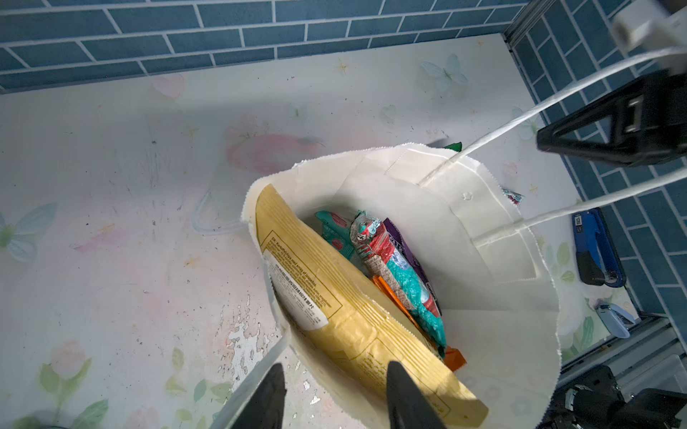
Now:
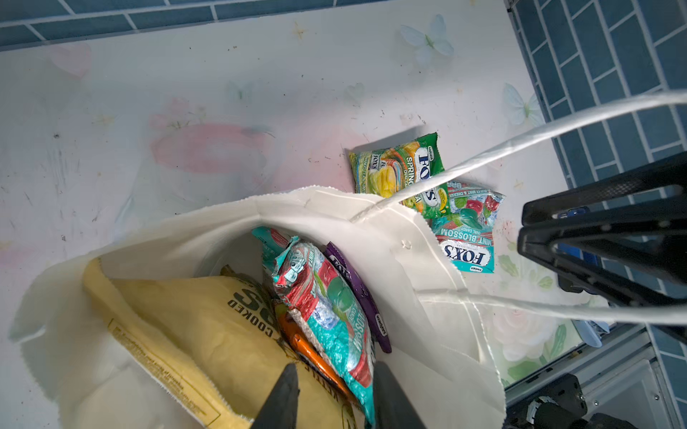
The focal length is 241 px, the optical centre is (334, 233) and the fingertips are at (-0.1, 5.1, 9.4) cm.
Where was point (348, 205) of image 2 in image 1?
[426, 163]
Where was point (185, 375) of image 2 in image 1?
[319, 273]
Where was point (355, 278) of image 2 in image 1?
[408, 250]
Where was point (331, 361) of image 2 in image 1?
[407, 295]
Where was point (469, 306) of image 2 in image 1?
[525, 232]
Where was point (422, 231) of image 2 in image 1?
[484, 178]
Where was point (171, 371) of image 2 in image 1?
[308, 271]
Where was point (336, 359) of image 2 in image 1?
[411, 293]
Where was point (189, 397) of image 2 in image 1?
[319, 292]
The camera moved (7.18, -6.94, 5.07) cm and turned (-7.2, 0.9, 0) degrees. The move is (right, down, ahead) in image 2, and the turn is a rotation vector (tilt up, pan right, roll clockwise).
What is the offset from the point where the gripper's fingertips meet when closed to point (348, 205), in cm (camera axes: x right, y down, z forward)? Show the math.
Match in image 1: (426, 163)
Lens distortion: small
Corrected for the turn = (426, 163) rotated by (7.2, -0.9, 0) degrees = (426, 129)
Parallax in x = 426 - 348 = 78 px
Pixels from centre = 426 - 334 = 92 px
Depth = (focal length · move right - pixels from centre · move ahead) / parallax = (241 · 7.18 - 92 · 5.07) / 78 = (1730.38 - 466.44) / 78 = 1263.94 / 78 = 16.2 cm
Right of the camera = (x - centre x) · depth / focal length = (348 - 334) · 16.2 / 241 = 0.9 cm
Down from the camera = (y - centre y) · depth / focal length = (205 - 233) · 16.2 / 241 = -1.9 cm
Offset = (right, down, depth) - fingertips = (0.9, -1.9, 16.2) - (-0.1, 5.1, 9.4) = (1.0, -7.0, 6.8) cm
Between the fingers? no
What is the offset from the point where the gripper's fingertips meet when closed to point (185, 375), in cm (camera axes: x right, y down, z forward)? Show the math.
Match in image 1: (319, 273)
Lens distortion: small
Corrected for the turn = (319, 273) rotated by (7.2, -0.9, 0) degrees = (315, 242)
Parallax in y = 242 - 375 = -133 px
Pixels from centre = 242 - 233 = 9 px
Depth = (focal length · move down - pixels from centre · move ahead) / parallax = (241 · (-6.94) - 9 · 5.07) / (-133) = (-1672.54 - 45.63) / (-133) = -1718.17 / (-133) = 12.9 cm
Right of the camera ≈ -7.9 cm
Down from the camera ≈ 7.0 cm
Offset = (right, down, depth) - fingertips = (-7.9, 7.0, 12.9) - (-0.1, 5.1, 9.4) = (-7.8, 1.9, 3.5) cm
Between the fingers? no
